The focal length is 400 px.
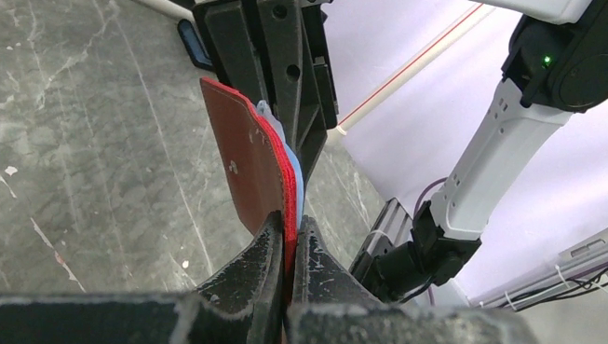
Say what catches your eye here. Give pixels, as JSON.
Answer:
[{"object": "red leather", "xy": [245, 155]}]

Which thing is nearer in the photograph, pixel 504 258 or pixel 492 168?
pixel 492 168

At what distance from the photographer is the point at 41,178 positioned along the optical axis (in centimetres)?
28.8

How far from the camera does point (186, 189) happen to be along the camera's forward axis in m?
0.393

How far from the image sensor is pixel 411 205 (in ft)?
2.796

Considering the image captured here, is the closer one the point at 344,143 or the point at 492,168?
the point at 492,168

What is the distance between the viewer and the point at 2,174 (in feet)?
0.881

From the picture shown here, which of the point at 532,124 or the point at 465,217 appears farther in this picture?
the point at 465,217

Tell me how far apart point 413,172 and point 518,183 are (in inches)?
7.73

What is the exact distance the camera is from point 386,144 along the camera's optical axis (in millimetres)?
833

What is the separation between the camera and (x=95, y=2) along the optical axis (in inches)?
17.83

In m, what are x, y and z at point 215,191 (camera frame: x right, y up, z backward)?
(-0.093, -0.021, -0.425)

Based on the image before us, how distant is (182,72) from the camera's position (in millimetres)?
506

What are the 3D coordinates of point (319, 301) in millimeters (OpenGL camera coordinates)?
(3, -24, -74)

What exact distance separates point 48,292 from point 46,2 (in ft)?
0.962

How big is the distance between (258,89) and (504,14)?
0.629 metres

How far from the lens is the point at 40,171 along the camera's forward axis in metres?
0.290

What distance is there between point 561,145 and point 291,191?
29.24 inches
